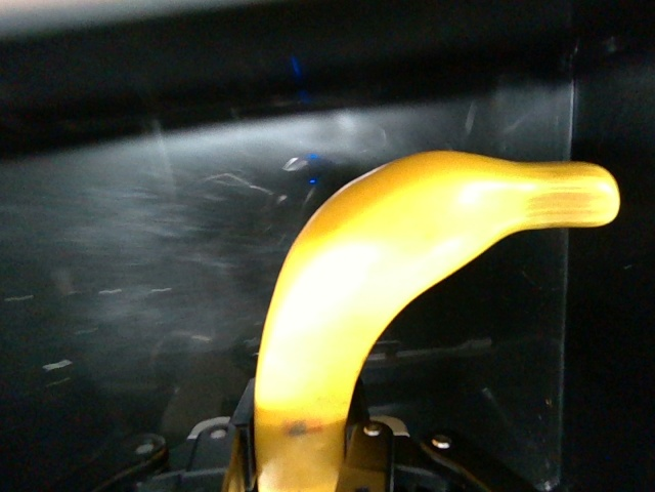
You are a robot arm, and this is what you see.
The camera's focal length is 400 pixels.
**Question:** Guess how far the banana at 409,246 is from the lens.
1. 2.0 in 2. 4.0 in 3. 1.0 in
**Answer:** 2. 4.0 in

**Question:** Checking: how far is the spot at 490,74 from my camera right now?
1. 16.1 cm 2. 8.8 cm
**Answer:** 1. 16.1 cm

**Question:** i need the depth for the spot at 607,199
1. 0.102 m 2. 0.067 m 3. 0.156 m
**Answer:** 1. 0.102 m

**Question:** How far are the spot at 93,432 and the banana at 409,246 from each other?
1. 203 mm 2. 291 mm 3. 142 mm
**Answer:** 1. 203 mm

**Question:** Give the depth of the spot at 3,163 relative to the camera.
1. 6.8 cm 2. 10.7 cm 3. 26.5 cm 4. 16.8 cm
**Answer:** 4. 16.8 cm

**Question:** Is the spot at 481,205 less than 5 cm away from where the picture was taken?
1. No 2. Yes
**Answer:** 1. No

